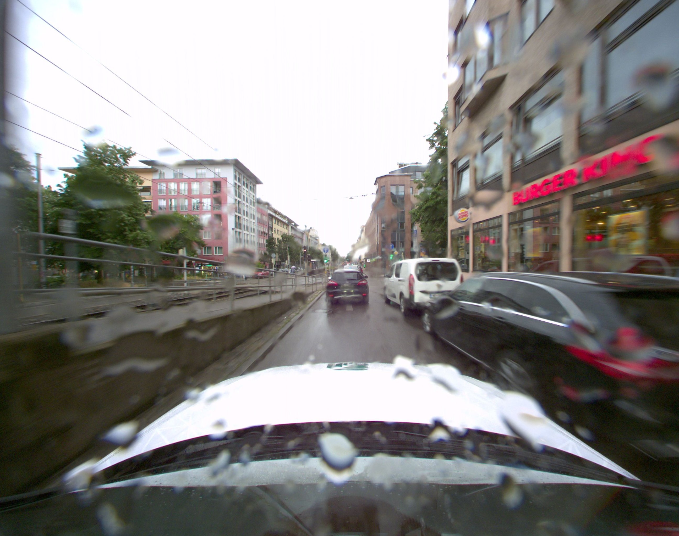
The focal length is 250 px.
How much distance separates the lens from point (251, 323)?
5305 millimetres

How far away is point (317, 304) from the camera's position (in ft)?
34.3

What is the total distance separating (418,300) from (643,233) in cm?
472

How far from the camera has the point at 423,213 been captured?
2698 cm

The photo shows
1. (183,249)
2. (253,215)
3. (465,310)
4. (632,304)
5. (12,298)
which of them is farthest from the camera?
(253,215)

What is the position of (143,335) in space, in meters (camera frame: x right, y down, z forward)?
(-2.03, 0.69, 2.56)

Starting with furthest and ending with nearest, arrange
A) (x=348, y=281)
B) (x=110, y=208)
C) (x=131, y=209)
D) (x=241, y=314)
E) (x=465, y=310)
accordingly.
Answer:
(x=131, y=209), (x=110, y=208), (x=348, y=281), (x=241, y=314), (x=465, y=310)

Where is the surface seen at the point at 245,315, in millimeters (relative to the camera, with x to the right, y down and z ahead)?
(-1973, 975, 5085)

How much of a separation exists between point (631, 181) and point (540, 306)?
472cm

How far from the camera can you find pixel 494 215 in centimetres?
961

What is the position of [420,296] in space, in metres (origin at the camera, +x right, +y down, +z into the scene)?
(2.25, 0.87, 7.50)

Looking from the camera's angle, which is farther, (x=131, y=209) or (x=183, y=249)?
(x=131, y=209)

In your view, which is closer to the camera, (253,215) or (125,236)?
(125,236)

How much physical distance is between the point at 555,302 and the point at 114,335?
13.6 ft

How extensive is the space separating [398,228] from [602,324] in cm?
4473

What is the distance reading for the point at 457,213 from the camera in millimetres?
11366

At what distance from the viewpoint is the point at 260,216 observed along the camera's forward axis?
6158 centimetres

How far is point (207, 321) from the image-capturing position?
3727 mm

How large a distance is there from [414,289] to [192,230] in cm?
4048

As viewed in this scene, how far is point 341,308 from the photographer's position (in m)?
10.0

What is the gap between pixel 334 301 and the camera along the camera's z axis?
1014 cm

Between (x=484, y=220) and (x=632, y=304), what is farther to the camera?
(x=484, y=220)

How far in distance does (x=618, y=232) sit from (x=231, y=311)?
316 inches
